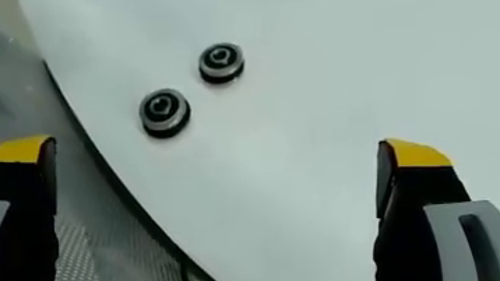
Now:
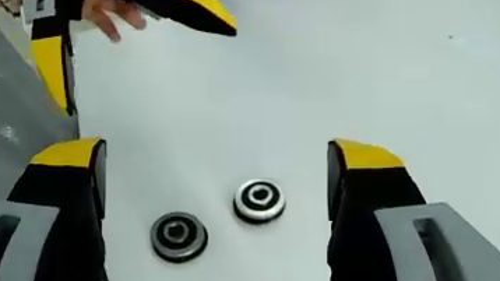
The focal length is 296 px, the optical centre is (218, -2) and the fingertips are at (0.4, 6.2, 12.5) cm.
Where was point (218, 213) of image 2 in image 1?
[188, 82]
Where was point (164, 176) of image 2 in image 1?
[129, 71]
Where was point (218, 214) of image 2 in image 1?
[188, 84]
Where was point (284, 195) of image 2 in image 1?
[239, 52]
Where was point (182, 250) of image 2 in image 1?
[169, 120]
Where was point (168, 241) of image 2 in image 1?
[156, 115]
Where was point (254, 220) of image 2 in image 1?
[220, 78]
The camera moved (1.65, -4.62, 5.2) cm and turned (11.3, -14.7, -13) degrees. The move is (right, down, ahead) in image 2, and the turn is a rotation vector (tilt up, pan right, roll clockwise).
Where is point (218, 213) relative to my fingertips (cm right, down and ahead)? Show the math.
Same point in image 1: (188, 82)
Lens distortion: too large to triangulate
Estimated depth ≈ 20.0 cm
Right of the camera ≈ 0.0 cm
Down from the camera ≈ 17.9 cm
From the fingertips = (right, down, depth) - fingertips = (0.0, 17.9, 20.0) - (0.4, 6.2, 12.5) = (-0.4, 11.7, 7.5) cm
Would the fingertips close on that exact spot? no
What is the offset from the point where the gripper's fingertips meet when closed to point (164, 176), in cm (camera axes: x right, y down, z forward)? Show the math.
Same point in image 1: (129, 71)
Lens distortion: too large to triangulate
Estimated depth ≈ 24.1 cm
Right of the camera ≈ -5.1 cm
Down from the camera ≈ 16.9 cm
From the fingertips = (right, down, depth) - fingertips = (-5.1, 16.9, 24.1) - (0.4, 6.2, 12.5) = (-5.5, 10.7, 11.6) cm
Would the fingertips close on that exact spot? no
